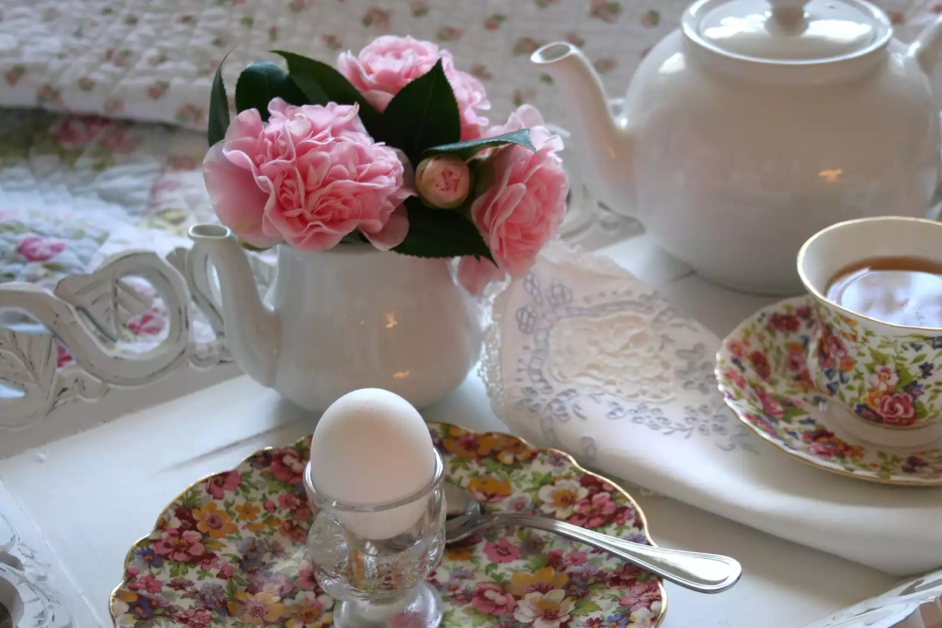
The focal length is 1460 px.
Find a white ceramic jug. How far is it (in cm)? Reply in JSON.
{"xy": [343, 320], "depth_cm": 56.7}
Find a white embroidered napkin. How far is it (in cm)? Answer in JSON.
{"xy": [694, 446], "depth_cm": 58.1}
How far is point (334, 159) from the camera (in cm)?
52.0
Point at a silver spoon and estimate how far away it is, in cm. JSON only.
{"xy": [628, 550], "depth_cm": 51.7}
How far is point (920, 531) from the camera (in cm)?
53.2
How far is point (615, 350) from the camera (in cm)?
62.7
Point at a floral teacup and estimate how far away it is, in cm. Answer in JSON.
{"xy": [917, 355], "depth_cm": 54.9}
